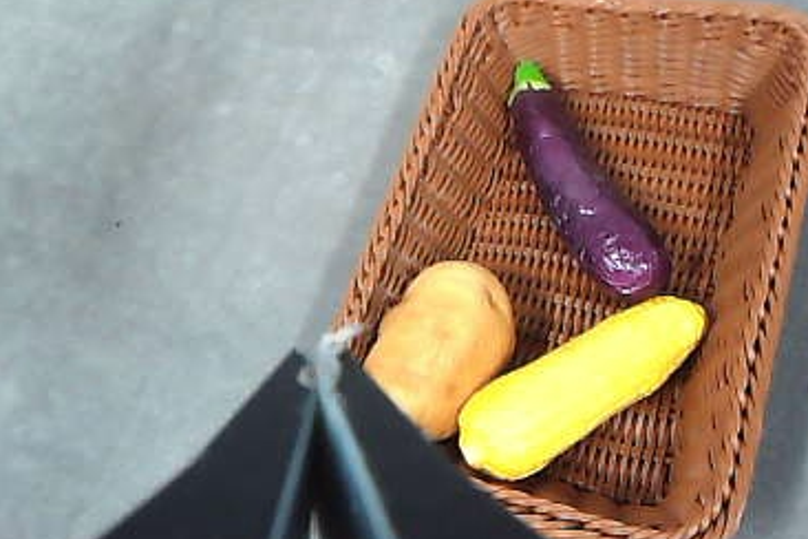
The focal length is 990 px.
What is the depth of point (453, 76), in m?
0.546
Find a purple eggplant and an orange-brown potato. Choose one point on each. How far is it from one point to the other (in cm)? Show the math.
Purple eggplant: pixel (588, 195), depth ≈ 49.1 cm
Orange-brown potato: pixel (442, 341), depth ≈ 45.2 cm
Difference across the image ≈ 10.1 cm
Depth difference = 49.1 − 45.2 = 3.9 cm
Distance = √(difference across the image² + depth difference²) = √(10.1² + 3.9²) = 10.8 cm
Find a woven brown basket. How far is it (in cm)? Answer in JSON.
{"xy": [778, 135], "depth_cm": 49.2}
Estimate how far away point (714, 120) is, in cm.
54.5
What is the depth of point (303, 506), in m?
0.103
